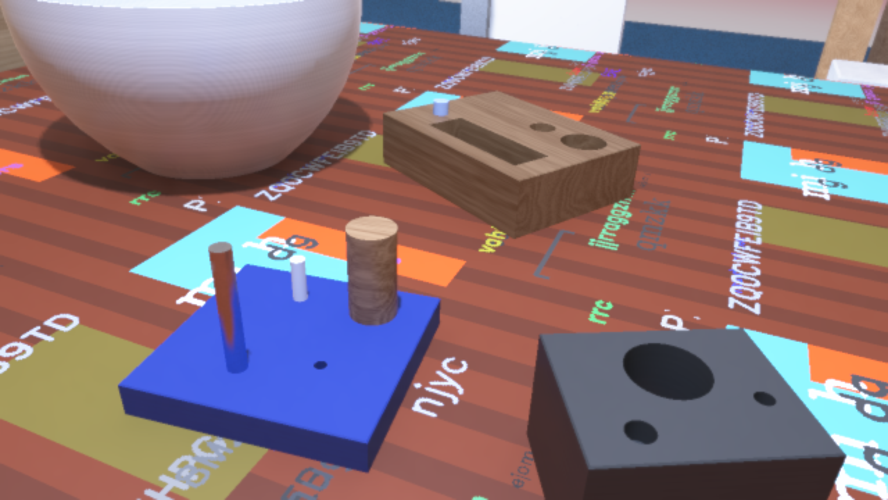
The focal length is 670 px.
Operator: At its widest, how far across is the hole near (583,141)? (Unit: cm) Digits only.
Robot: 3
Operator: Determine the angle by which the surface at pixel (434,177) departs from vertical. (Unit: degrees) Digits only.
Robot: 0
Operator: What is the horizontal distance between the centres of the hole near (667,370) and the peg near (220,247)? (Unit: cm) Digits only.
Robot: 14
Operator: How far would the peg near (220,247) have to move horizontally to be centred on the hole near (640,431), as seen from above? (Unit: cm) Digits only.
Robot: 14
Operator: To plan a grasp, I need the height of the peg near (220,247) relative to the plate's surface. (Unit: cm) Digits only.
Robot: 5
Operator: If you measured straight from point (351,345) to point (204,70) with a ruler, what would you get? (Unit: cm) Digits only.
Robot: 17
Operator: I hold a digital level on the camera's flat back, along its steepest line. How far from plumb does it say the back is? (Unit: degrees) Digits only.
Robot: 29
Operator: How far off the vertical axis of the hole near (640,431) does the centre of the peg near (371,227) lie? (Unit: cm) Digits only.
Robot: 12
